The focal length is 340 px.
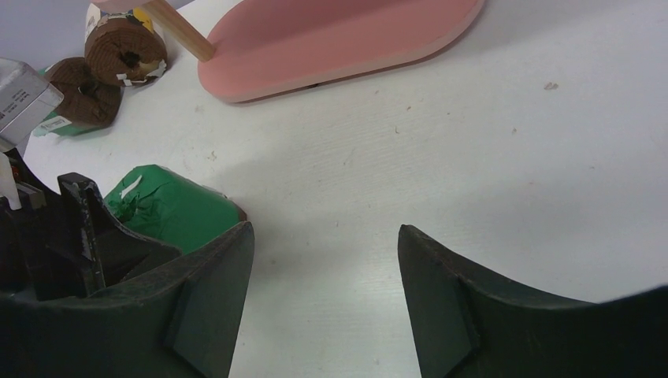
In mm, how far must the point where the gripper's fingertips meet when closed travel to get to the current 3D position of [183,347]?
80

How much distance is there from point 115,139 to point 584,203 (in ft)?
2.169

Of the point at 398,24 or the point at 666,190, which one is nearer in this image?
the point at 666,190

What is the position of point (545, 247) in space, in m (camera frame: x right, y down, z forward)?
(0.171, 0.047, 0.271)

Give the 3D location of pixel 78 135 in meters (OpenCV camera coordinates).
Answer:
(-0.480, -0.101, 0.640)

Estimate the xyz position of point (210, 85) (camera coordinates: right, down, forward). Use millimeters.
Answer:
(-169, -144, 476)

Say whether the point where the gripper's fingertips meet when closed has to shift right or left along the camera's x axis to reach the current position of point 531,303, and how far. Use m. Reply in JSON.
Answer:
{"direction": "right", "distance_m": 0.041}

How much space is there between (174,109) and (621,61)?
56.0cm

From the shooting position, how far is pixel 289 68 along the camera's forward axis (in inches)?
16.58

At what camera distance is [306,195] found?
0.383 meters

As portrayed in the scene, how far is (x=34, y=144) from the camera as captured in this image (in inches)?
27.67

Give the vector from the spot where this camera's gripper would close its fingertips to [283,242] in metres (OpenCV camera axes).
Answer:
(-0.050, 0.041, 0.225)

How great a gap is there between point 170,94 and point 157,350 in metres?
0.577

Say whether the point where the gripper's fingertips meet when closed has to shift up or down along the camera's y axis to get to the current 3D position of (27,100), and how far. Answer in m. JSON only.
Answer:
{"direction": "up", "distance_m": 0.066}

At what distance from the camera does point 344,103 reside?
1.324 feet

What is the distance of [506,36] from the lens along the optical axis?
1.135ft

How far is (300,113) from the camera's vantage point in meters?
0.427

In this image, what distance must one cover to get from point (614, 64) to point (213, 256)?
1.199 feet

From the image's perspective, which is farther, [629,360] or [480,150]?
[480,150]

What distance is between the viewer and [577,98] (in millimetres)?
298

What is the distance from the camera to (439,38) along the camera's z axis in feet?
1.148

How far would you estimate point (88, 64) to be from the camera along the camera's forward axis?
1.773 ft

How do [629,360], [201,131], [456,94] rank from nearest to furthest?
1. [629,360]
2. [456,94]
3. [201,131]

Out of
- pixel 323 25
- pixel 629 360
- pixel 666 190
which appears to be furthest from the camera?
pixel 323 25

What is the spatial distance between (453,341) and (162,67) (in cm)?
64.0

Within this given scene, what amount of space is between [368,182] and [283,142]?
12.9cm
